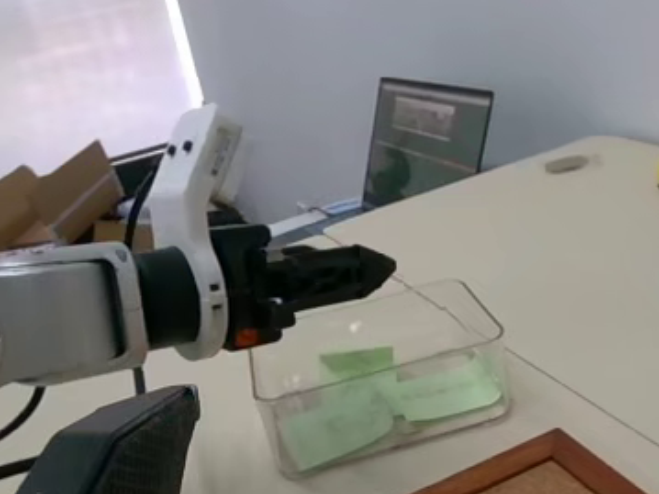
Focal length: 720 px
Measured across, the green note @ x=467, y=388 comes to 2.8 cm.
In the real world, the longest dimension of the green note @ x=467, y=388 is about 6.4 cm.
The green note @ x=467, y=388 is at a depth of 45.1 cm.
